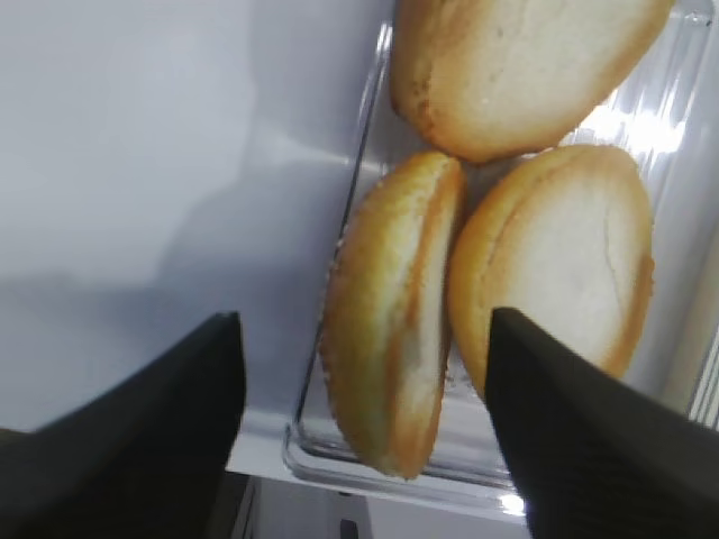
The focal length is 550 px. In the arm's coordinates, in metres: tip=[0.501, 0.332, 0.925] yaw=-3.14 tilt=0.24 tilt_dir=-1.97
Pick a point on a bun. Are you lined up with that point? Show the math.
Bun: pixel (385, 325)
Going straight down, the gripper lands at: (361, 356)
Error right in the picture ≈ 0.005 m
Error up in the picture ≈ 0.008 m
Picture right, in the arm's axes = (cos(yaw), sin(yaw)) = (cos(-3.14), sin(-3.14)) = (-1.000, -0.002)
Picture up, in the arm's axes = (-sin(yaw), cos(yaw)) = (0.002, -1.000)
Move = error right × picture right + error up × picture up = 0.005 × (-1.000, -0.002) + 0.008 × (0.002, -1.000) = (-0.005, -0.008) m
Goal = tip + move = (0.501, 0.332) + (-0.005, -0.008) = (0.496, 0.324) m
Length of the move = √((-0.005)² + (-0.008)²) = 0.009 m
Lined up (within 0.02 m)? 0.009 < 0.02, so yes
